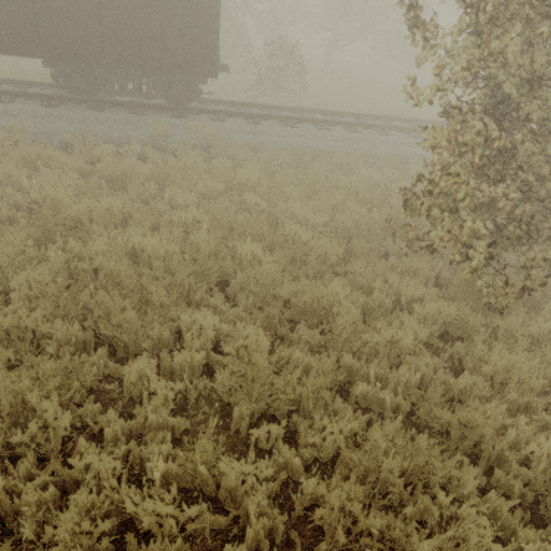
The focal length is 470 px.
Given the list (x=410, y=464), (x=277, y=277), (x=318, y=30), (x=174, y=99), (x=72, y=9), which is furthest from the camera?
(x=318, y=30)

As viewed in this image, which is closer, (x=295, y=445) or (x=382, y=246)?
(x=295, y=445)

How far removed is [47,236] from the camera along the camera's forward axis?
7.34m

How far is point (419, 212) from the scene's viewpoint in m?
6.36

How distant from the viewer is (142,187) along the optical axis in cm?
941

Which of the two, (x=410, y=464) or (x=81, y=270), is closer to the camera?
(x=410, y=464)

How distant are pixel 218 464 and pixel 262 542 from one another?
26.9 inches

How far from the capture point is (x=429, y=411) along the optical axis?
16.0 ft

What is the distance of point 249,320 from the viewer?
572 cm

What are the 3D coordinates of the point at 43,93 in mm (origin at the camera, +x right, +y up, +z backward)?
(-5772, 4499, -12738)

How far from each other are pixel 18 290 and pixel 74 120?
7801 mm

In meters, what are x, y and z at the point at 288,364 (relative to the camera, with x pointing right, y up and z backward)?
(0.16, -1.08, -5.53)

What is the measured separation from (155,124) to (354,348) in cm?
870

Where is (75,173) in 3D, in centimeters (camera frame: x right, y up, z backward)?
(-405, 205, -1021)

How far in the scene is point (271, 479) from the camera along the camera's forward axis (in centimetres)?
377

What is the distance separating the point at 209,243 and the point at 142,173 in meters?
3.43

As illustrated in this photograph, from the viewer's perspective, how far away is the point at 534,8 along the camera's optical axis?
502 centimetres

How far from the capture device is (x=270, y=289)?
6.57 metres

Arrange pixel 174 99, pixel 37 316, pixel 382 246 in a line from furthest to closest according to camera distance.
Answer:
pixel 174 99
pixel 382 246
pixel 37 316

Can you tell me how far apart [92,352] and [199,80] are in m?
9.86

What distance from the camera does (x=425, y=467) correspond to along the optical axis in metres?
4.03

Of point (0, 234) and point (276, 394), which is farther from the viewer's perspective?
point (0, 234)
